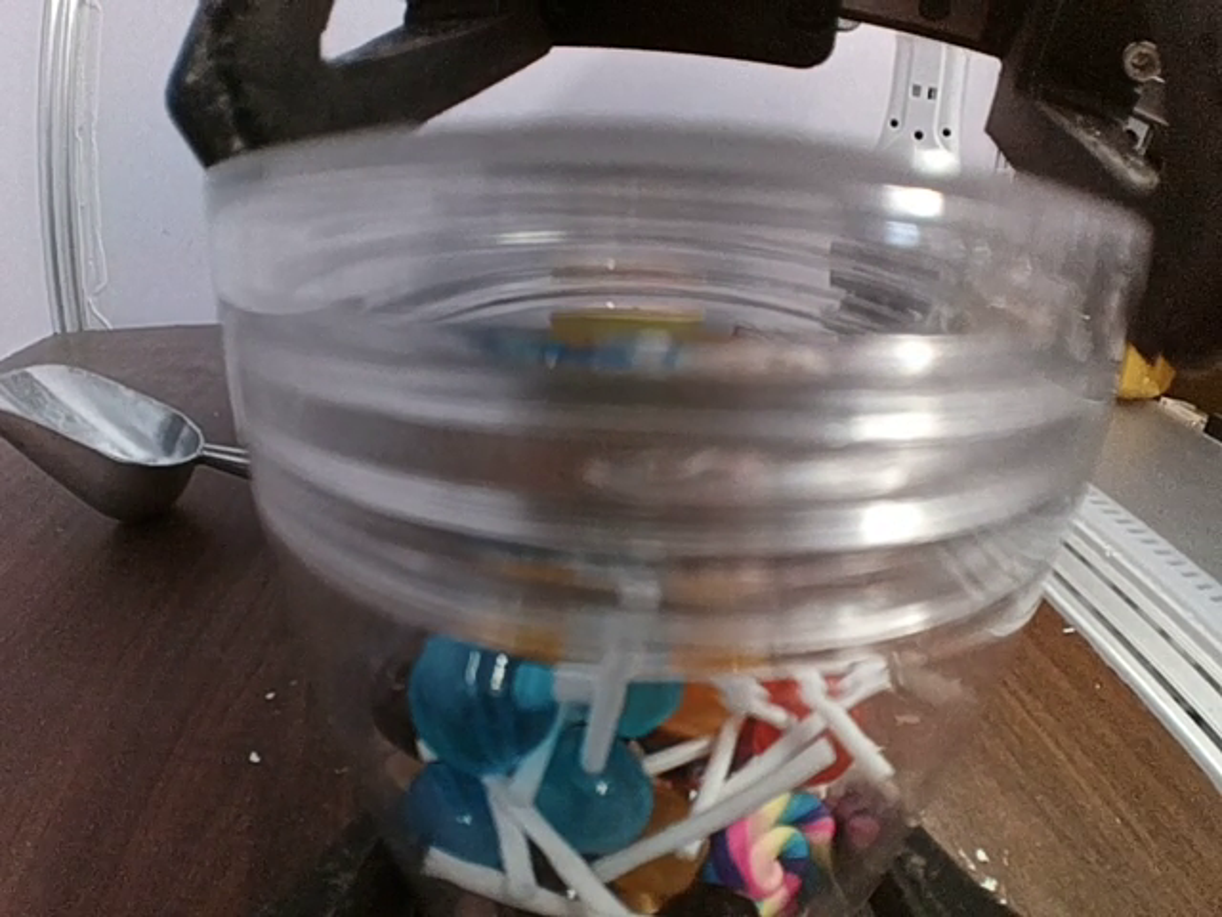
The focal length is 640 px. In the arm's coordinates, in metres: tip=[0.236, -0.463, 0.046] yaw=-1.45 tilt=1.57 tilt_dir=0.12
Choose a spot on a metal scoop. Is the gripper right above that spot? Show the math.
Metal scoop: pixel (83, 434)
Where the gripper would land: (620, 915)
Gap right in the picture ≈ -0.210 m
Gap up in the picture ≈ 0.107 m
Picture right, in the arm's axes = (cos(yaw), sin(yaw)) = (cos(-1.45), sin(-1.45)) = (0.121, -0.993)
Picture up, in the arm's axes = (-sin(yaw), cos(yaw)) = (0.993, 0.121)
Move = gap right × picture right + gap up × picture up = -0.210 × (0.121, -0.993) + 0.107 × (0.993, 0.121) = (0.081, 0.221) m
Target = tip + move = (0.236, -0.463) + (0.081, 0.221) = (0.317, -0.242) m
Distance to move = √(0.081² + 0.221²) = 0.235 m
Lined up (within 0.02 m)? 0.235 ≥ 0.02, so no
